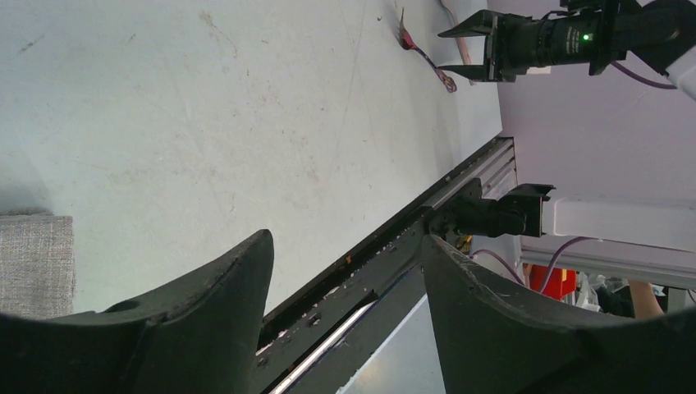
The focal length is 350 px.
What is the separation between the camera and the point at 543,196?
0.494m

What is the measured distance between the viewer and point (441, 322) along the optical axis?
0.115 m

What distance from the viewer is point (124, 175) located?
25.2 cm

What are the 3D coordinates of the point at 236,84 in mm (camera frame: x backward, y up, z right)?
(-312, 102, -100)

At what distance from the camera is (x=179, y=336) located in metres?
0.069

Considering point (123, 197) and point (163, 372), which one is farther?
point (123, 197)

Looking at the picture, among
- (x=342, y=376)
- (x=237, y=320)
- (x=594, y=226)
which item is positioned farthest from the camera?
(x=594, y=226)

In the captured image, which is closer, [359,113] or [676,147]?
[359,113]

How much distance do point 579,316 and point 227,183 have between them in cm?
29.1

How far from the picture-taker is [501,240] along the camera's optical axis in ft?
2.521

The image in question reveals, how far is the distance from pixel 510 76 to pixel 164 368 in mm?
571

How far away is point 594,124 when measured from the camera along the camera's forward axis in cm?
69.6

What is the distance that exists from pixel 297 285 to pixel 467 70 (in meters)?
0.378

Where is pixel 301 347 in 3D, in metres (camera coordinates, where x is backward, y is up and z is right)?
(-0.378, -0.160, -0.052)

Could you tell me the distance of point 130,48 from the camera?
0.825 feet

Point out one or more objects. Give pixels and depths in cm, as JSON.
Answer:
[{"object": "black rail", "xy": [386, 254], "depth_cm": 47.8}]

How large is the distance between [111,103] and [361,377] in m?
0.404

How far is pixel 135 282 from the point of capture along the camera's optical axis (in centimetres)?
26.0
